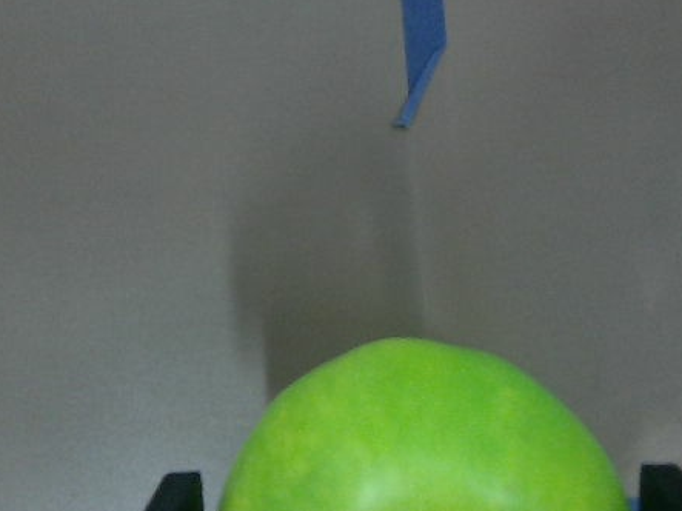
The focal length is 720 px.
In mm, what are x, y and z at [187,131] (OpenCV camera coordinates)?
(-37, -30, 174)

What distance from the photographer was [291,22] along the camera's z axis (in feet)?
0.560

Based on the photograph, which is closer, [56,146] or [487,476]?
[487,476]

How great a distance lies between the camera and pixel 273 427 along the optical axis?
5.59 inches

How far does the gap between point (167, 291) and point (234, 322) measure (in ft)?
0.060

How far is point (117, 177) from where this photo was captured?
0.177m

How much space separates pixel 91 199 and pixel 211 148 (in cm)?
3.2

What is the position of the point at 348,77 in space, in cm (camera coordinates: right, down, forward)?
(0.2, -4.3, 17.1)

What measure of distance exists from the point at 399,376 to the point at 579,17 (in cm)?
9.5

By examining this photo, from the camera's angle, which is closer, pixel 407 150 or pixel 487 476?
pixel 487 476

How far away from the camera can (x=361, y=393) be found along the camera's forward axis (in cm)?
13.6

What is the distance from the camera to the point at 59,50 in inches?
6.89

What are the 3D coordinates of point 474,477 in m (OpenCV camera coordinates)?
(0.023, 0.038, 0.123)

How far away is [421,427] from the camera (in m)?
0.128

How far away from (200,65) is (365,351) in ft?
0.261

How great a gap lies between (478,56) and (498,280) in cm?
5.4

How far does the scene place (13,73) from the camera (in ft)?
0.578

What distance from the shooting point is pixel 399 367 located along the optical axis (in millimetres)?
142

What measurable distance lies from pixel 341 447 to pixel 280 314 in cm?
5.5

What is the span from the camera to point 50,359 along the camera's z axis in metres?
0.182
